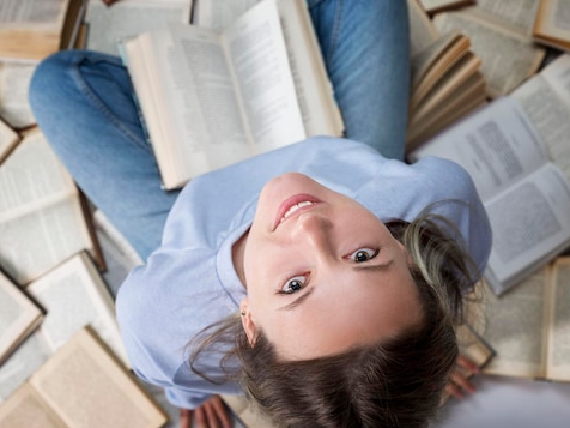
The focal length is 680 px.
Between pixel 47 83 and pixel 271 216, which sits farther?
pixel 47 83

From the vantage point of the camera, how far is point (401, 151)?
3.98ft

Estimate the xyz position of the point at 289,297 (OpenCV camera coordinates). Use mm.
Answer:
(4, 80, 655)

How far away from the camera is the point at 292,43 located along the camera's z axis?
45.0 inches

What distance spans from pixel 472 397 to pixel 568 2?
2.65 ft

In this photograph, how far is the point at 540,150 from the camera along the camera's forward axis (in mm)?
1364

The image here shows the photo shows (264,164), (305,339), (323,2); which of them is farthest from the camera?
(323,2)

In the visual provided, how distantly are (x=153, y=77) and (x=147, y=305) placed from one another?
1.28 ft

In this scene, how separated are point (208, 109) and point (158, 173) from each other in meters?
0.14

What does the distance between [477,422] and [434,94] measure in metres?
0.62

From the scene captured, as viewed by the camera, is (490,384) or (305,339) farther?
(490,384)

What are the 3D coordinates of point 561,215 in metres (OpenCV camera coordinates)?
(0.53, 0.00, 1.33)

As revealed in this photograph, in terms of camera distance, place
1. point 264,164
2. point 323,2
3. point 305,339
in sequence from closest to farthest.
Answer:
point 305,339
point 264,164
point 323,2

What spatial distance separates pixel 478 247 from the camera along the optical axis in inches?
39.4

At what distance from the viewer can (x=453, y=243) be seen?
0.86 metres

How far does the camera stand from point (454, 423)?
4.24 ft

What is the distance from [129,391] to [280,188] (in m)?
0.71

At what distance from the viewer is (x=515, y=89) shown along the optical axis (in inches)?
55.7

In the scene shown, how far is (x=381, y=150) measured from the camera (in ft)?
3.83

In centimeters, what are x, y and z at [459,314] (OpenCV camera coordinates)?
(23, 13, 91)

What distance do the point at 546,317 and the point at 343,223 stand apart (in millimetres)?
779

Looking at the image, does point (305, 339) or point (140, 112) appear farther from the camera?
point (140, 112)

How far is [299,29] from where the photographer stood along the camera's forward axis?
1.15 m
